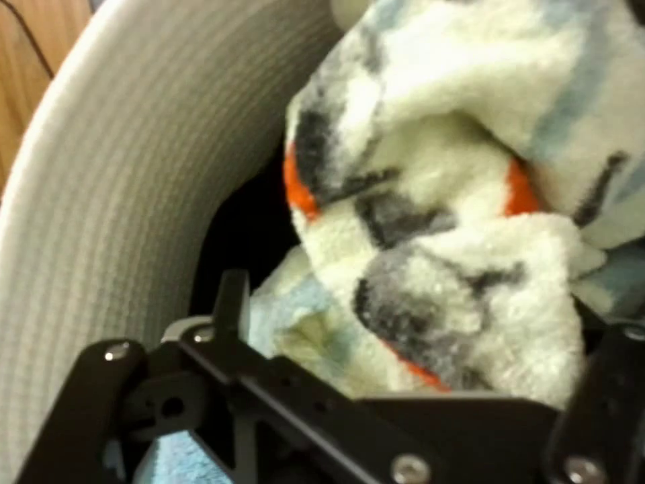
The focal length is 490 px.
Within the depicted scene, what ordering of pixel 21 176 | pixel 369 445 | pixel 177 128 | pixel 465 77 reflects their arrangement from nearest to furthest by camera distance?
pixel 369 445, pixel 465 77, pixel 21 176, pixel 177 128

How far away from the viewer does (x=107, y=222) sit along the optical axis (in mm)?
198

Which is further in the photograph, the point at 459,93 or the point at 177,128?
the point at 177,128

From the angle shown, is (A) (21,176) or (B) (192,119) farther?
(B) (192,119)

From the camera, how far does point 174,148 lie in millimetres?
212

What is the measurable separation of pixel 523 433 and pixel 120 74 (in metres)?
0.14

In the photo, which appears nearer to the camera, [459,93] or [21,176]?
[459,93]

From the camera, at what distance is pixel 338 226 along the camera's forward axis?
141 millimetres

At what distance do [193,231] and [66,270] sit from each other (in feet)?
0.33

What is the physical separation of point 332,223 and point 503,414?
0.222ft

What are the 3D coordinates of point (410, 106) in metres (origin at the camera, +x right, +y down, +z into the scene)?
(0.023, -0.035, 0.129)

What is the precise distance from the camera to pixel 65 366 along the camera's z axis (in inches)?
8.47

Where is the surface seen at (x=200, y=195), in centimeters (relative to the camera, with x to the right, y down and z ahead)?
(-6.7, -2.5, 26.7)

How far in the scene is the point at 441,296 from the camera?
0.13 meters

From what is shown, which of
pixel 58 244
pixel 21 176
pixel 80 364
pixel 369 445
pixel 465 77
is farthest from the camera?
pixel 58 244

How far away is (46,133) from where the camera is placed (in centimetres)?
14.6

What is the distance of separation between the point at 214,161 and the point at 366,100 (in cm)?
13.9

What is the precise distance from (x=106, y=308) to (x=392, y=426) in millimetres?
184

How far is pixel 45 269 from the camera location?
180 mm

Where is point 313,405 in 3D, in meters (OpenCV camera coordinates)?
(-0.002, 0.028, 0.086)

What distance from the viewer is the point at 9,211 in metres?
0.15

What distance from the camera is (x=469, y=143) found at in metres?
0.14
